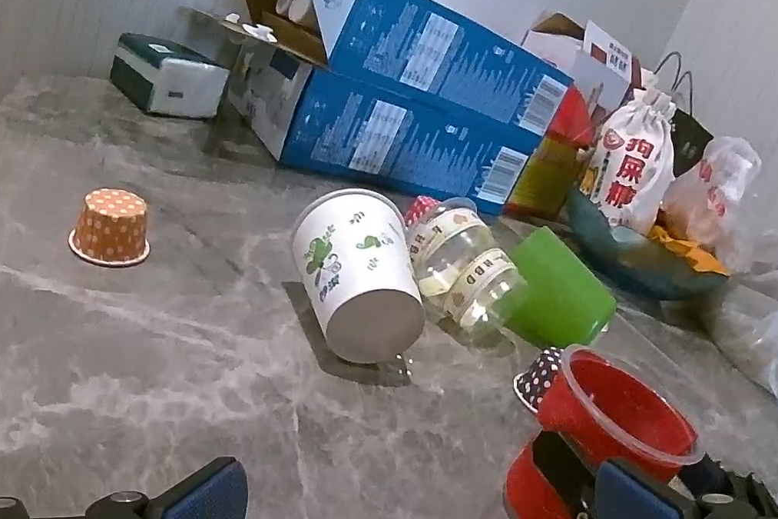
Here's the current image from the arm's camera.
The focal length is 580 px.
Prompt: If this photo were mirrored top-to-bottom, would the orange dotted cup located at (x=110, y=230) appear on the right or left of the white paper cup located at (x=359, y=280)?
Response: Left.

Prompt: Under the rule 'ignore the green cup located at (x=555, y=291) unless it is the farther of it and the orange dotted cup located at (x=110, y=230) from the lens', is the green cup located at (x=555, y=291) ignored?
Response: No.

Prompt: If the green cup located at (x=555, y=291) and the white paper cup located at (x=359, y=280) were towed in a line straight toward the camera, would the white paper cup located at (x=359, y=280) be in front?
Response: Yes.

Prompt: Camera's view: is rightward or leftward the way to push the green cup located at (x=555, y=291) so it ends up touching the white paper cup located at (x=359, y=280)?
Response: Leftward.

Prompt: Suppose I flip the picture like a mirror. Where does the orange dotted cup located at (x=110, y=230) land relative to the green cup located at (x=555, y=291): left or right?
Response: Right.

